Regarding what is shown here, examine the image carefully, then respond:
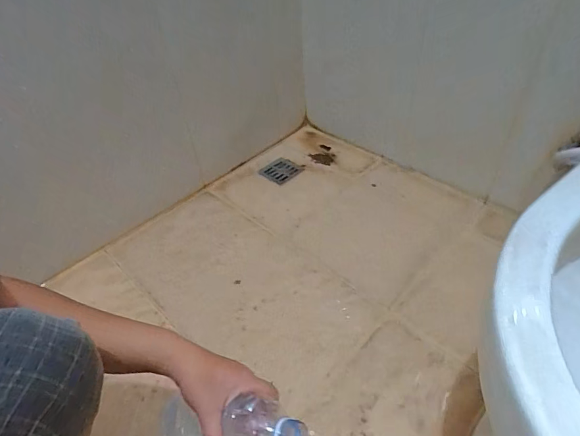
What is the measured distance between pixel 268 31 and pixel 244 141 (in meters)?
0.599

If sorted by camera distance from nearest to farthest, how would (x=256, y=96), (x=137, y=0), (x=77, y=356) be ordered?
(x=77, y=356)
(x=137, y=0)
(x=256, y=96)

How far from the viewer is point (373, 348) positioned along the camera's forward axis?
0.672m

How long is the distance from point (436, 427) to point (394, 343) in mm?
144

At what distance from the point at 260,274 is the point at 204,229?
0.211 meters

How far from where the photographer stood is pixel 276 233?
35.57 inches

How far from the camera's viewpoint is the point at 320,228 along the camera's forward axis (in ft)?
2.978

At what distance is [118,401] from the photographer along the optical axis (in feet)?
2.040

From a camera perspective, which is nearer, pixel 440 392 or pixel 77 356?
pixel 77 356

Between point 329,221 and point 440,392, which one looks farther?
point 329,221

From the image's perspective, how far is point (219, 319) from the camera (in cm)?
74.0

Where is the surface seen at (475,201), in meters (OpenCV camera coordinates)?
(0.451, -0.039, 0.915)

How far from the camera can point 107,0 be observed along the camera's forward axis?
0.759 m

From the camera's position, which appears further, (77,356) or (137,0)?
(137,0)

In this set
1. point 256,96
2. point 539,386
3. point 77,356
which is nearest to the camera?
point 539,386

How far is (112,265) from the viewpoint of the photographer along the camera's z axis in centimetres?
84.1

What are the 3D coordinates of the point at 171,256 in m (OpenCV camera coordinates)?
(-0.272, 0.089, 0.868)

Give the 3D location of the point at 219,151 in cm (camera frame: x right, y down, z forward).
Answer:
(-30.0, -28.0, 159.7)

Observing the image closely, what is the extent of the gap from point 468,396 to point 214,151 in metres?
1.314

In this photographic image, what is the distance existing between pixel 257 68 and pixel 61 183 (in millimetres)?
659

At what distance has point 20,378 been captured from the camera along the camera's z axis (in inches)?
9.27

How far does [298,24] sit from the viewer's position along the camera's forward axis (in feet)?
2.801

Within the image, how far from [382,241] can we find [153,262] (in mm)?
524
